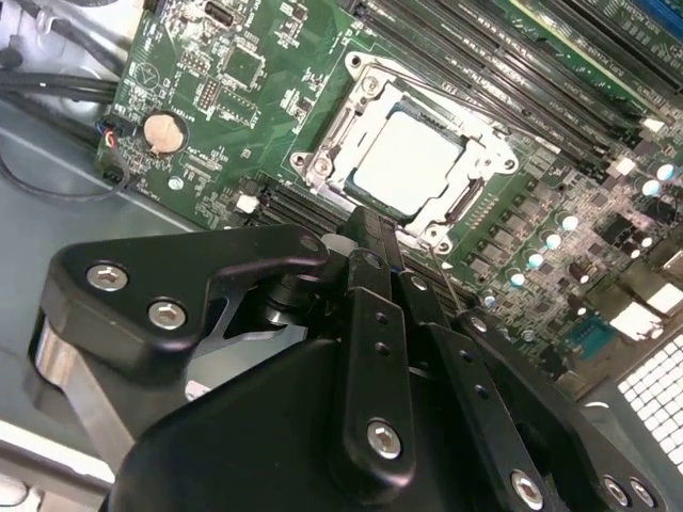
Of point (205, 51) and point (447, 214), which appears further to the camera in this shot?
point (447, 214)

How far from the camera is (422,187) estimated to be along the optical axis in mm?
222

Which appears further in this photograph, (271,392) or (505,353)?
(505,353)

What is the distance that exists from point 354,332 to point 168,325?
1.37 inches

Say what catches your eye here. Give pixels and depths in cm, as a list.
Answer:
- metal-framed socket (319,159): 22.0 cm
- cpu (411,159): 21.5 cm

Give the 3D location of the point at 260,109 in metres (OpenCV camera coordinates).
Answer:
(-0.040, -0.074, 0.215)

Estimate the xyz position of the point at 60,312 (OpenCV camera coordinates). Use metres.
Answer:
(-0.044, 0.009, 0.066)

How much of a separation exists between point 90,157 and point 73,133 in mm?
18

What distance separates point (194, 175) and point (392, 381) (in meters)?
0.193

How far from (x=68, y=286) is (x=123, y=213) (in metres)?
0.172

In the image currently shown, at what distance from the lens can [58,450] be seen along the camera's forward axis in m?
0.112

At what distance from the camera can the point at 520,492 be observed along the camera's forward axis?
0.064 meters

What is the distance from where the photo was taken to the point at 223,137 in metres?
0.223

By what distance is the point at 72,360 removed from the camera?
69 millimetres

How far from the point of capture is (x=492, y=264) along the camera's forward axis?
0.247 metres

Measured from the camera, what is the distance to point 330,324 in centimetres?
10.3

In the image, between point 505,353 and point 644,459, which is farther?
point 644,459

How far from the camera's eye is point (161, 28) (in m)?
0.201
